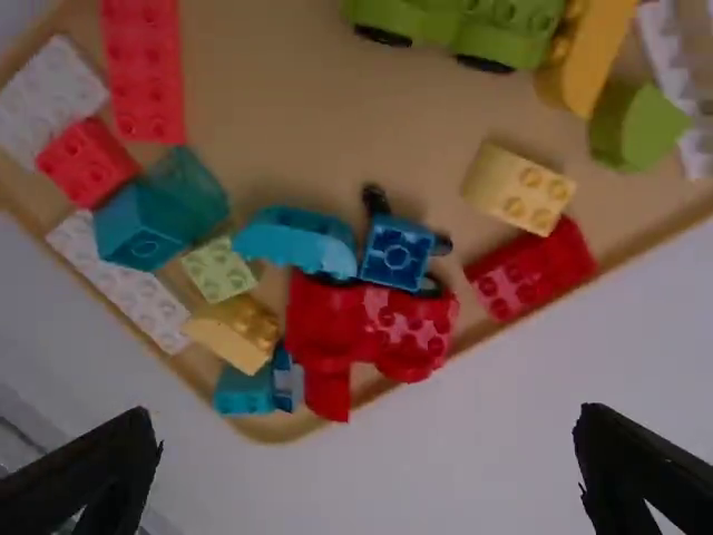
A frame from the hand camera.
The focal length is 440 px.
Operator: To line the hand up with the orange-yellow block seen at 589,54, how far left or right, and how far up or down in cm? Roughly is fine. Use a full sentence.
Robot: Aligning the claw with the orange-yellow block seen at 589,54 in the end effector's frame takes 9 cm to the right and 8 cm up.
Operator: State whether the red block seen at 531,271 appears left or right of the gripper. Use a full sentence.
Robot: To center on the red block seen at 531,271, the arm must translate right.
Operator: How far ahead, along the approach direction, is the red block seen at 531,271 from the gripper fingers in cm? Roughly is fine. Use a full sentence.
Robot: Measured along the approach axis, the fingertips are short of the red block seen at 531,271 by 14 cm.
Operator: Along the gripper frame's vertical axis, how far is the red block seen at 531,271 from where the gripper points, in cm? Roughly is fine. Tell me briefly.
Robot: Move 3 cm down.
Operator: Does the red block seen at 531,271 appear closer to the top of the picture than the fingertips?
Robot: Yes.
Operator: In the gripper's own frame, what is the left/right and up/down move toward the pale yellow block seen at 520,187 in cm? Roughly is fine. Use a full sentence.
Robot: Before approaching the pale yellow block seen at 520,187, the arm must first move 8 cm to the right and 1 cm up.
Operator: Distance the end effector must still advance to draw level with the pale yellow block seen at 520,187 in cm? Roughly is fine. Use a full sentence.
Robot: The fingertips would draw level with the pale yellow block seen at 520,187 after a forward move of 15 cm.
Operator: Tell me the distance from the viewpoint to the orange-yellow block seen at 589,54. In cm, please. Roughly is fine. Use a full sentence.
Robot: The z-distance from the camera to the orange-yellow block seen at 589,54 is 18 cm.
